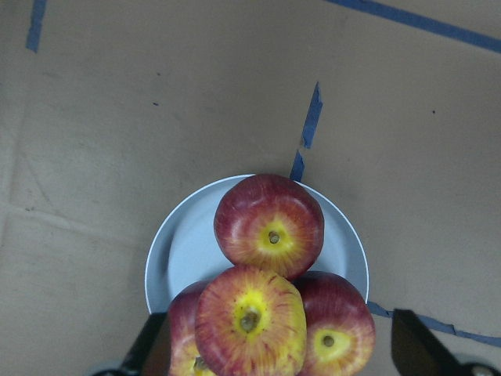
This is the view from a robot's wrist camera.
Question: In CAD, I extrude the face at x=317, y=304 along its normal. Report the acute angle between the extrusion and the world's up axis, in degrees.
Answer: 43

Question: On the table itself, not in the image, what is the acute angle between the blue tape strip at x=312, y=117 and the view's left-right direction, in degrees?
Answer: 77

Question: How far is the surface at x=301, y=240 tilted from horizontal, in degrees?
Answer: 9

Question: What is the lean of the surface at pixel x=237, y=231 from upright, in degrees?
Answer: 74

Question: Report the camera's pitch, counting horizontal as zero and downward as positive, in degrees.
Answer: 82

